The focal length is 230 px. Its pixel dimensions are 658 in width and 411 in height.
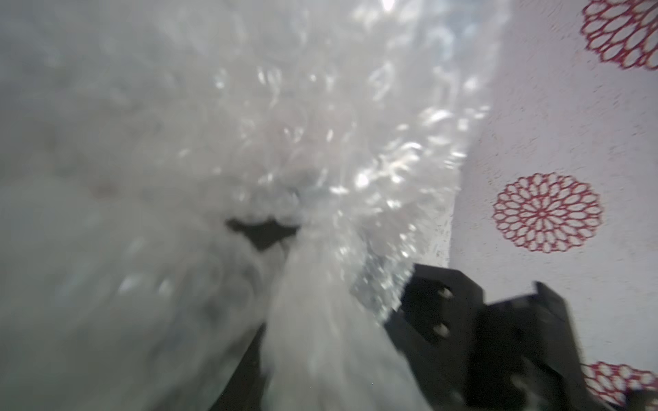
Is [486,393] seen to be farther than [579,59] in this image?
No

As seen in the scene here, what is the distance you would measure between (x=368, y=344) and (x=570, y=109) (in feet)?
2.115

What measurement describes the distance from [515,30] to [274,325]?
691mm

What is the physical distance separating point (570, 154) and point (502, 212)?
155 mm

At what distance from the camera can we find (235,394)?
60 millimetres

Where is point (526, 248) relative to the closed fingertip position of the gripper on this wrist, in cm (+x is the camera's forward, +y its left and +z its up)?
(43.4, -48.6, -4.7)

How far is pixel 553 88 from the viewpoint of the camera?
45.6 centimetres

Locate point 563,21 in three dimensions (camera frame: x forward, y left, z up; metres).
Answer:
(0.431, -0.465, 0.320)

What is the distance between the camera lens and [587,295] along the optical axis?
0.481 metres

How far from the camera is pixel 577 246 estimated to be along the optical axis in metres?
0.476

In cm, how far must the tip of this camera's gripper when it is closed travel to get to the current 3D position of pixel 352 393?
3.5

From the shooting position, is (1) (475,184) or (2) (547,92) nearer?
(2) (547,92)

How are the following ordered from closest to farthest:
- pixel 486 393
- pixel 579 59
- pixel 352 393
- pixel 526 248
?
pixel 352 393, pixel 486 393, pixel 579 59, pixel 526 248

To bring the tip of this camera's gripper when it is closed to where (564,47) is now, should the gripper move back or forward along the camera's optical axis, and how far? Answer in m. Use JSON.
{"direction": "forward", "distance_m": 0.342}

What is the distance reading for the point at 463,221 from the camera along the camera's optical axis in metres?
0.601

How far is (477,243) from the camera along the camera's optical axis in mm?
588

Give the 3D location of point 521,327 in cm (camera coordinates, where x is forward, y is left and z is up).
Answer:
(11.1, -10.0, -5.6)

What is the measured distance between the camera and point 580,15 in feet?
1.367

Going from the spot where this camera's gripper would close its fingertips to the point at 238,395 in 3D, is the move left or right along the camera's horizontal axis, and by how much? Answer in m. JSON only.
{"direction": "left", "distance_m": 0.020}

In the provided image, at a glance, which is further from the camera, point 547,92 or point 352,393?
point 547,92

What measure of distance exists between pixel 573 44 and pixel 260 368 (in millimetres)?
696

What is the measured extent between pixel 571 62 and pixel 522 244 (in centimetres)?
35.2

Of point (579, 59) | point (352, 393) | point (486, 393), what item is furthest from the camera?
point (579, 59)

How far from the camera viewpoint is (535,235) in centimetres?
51.4

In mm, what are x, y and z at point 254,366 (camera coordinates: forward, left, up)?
(69, 18, -46)

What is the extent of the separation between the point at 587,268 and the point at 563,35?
434mm

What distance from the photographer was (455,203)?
1.980 ft
